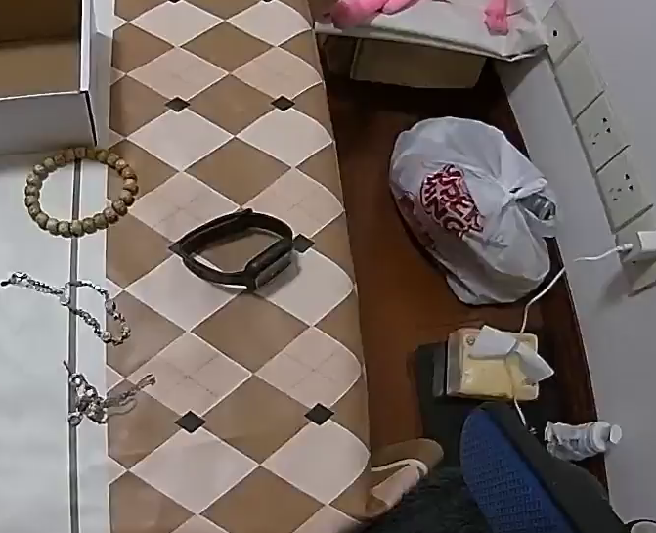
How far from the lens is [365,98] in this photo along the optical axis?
1.03 metres

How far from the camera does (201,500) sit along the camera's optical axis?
0.35 meters

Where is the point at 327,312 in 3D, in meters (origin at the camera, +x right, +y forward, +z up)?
(0.000, 0.415, -0.031)

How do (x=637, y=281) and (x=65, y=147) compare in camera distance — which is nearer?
(x=65, y=147)

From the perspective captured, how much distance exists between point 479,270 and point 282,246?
54.5 cm

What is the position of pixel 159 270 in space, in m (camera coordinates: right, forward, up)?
(-0.113, 0.398, -0.003)

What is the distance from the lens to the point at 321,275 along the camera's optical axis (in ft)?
1.39

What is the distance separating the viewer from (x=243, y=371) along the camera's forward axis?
0.39 m

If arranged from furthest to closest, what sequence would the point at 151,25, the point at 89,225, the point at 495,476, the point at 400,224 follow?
1. the point at 400,224
2. the point at 151,25
3. the point at 89,225
4. the point at 495,476

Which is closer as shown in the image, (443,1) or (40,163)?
(40,163)

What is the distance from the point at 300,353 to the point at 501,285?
0.57 meters

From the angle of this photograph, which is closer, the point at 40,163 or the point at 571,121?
the point at 40,163

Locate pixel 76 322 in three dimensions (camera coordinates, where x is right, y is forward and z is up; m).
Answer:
(-0.164, 0.372, -0.038)

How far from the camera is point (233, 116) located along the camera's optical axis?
453 millimetres

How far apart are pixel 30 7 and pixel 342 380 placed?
14.59 inches

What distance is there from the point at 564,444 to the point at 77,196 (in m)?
0.73

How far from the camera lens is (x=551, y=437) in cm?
85.2

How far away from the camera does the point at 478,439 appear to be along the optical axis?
10.8 centimetres

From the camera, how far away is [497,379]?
819mm

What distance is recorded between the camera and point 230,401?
14.95 inches

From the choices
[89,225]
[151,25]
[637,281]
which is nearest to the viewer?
[89,225]

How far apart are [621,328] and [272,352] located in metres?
0.61

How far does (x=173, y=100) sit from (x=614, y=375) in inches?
28.17
